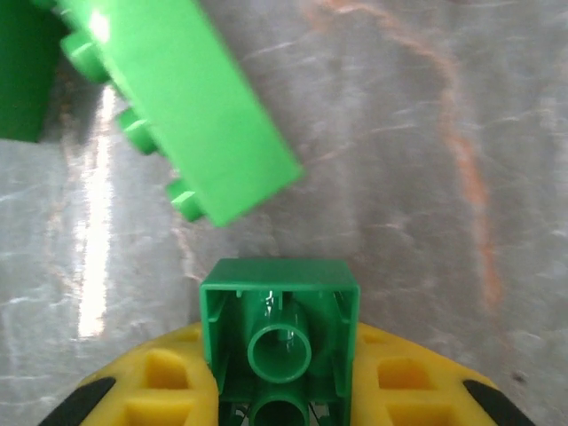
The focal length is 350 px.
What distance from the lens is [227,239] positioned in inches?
3.75

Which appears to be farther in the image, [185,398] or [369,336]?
[369,336]

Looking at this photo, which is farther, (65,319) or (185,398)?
(65,319)

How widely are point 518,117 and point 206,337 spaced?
0.10 metres

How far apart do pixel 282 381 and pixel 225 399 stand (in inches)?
0.60

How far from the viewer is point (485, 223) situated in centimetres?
10.4

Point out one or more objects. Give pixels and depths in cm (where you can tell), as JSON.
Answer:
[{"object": "longer green brick", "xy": [205, 124], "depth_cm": 6.1}, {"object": "small square green plastic brick", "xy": [280, 333]}]

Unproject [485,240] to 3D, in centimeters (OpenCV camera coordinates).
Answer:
(6.0, 0.9, 10.5)

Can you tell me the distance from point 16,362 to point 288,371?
75 millimetres

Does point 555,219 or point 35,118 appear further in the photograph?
point 555,219

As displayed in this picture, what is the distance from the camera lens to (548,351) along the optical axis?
112 millimetres

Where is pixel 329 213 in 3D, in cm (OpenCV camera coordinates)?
(1.2, 0.1, 9.8)

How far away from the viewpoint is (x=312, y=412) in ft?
0.26

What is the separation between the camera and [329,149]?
3.78 inches

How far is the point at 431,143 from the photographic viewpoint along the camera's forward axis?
0.326ft

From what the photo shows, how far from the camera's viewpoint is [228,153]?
0.06 meters

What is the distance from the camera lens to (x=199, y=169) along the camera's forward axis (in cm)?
6.2

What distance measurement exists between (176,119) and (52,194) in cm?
5.1
